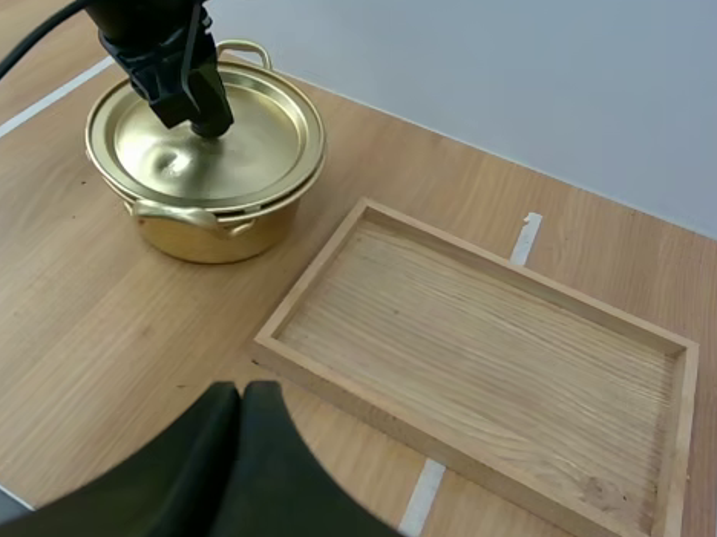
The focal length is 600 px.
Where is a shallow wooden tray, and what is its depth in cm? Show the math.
Position in the image: (676, 380)
Opposite edges: (310, 265), (687, 467)
Apparent span = sqrt((687 - 310)^2 + (467 - 265)^2) = 428 px
True span: about 25.9 cm
Depth = focal length * true span / apparent span = 600 * 25.9 / 428 = 36.3 cm
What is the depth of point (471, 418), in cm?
36.7
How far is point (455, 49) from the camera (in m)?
0.51
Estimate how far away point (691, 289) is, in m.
0.47
